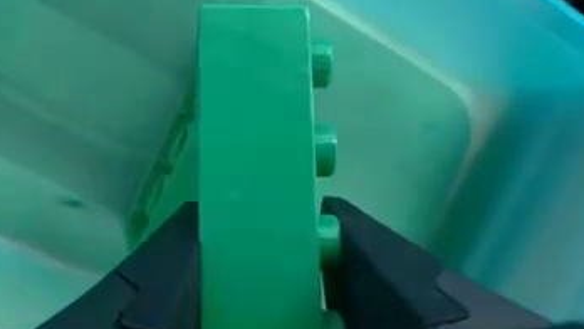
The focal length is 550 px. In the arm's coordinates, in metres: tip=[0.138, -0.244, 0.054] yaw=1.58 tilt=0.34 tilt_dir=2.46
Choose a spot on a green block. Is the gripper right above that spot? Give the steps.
Green block: at (254, 161)
Where the gripper would land: (266, 221)
Error right in the picture: about -0.008 m
Error up in the picture: about 0.015 m
Picture right, in the arm's axes = (cos(yaw), sin(yaw)) = (cos(1.58), sin(1.58)) = (-0.009, 1.000)
Picture up, in the arm's axes = (-sin(yaw), cos(yaw)) = (-1.000, -0.009)
Move = error right * picture right + error up * picture up = -0.008 * (-0.009, 1.000) + 0.015 * (-1.000, -0.009) = (-0.015, -0.008) m
Target = tip + move = (0.138, -0.244) + (-0.015, -0.008) = (0.123, -0.252) m
Length of the move = sqrt((-0.015)^2 + (-0.008)^2) = 0.017 m
Lined up (within 0.02 m)? 0.017 < 0.02, so yes
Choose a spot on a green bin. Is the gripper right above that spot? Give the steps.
Green bin: at (2, 178)
Where the gripper would land: (266, 221)
Error right in the picture: about -0.059 m
Error up in the picture: about -0.001 m
Picture right, in the arm's axes = (cos(yaw), sin(yaw)) = (cos(1.58), sin(1.58)) = (-0.009, 1.000)
Picture up, in the arm's axes = (-sin(yaw), cos(yaw)) = (-1.000, -0.009)
Move = error right * picture right + error up * picture up = -0.059 * (-0.009, 1.000) + (-0.001) * (-1.000, -0.009) = (0.002, -0.059) m
Target = tip + move = (0.138, -0.244) + (0.002, -0.059) = (0.140, -0.303) m
Length of the move = sqrt(0.002^2 + (-0.059)^2) = 0.059 m
Lined up (within 0.02 m)? 0.059 >= 0.02, so no
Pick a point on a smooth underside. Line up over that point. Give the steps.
Smooth underside: at (229, 311)
Where the gripper would land: (266, 221)
Error right in the picture: about -0.013 m
Error up in the picture: about -0.007 m
Picture right, in the arm's axes = (cos(yaw), sin(yaw)) = (cos(1.58), sin(1.58)) = (-0.009, 1.000)
Picture up, in the arm's axes = (-sin(yaw), cos(yaw)) = (-1.000, -0.009)
Move = error right * picture right + error up * picture up = -0.013 * (-0.009, 1.000) + (-0.007) * (-1.000, -0.009) = (0.007, -0.013) m
Target = tip + move = (0.138, -0.244) + (0.007, -0.013) = (0.145, -0.257) m
Length of the move = sqrt(0.007^2 + (-0.013)^2) = 0.015 m
Lined up before moving (within 0.02 m)? 0.015 < 0.02, so yes
